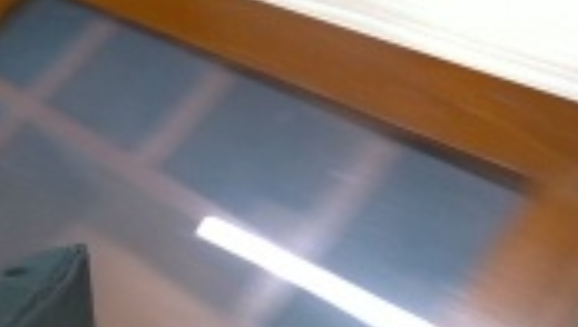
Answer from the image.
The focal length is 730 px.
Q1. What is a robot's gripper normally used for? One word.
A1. Grasping

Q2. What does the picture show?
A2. It shows a blurry close-up of a glossy, wood-framed surface with blue-grey panels and a bright reflection.

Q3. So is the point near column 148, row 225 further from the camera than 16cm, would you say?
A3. yes

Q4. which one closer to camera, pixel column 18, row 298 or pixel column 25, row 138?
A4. pixel column 18, row 298

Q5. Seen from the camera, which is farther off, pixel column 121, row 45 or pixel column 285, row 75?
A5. pixel column 121, row 45

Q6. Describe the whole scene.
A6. A blurry, tilted view shows a shiny, see-through surface with blue-grey rectangles separated by pinkish-brown strips, bordered by orange-brown wood. A bright white streak of reflected light crosses the surface near the bottom. A dark teal object pokes in at the lower left, and something white and ridged is at the upper right.

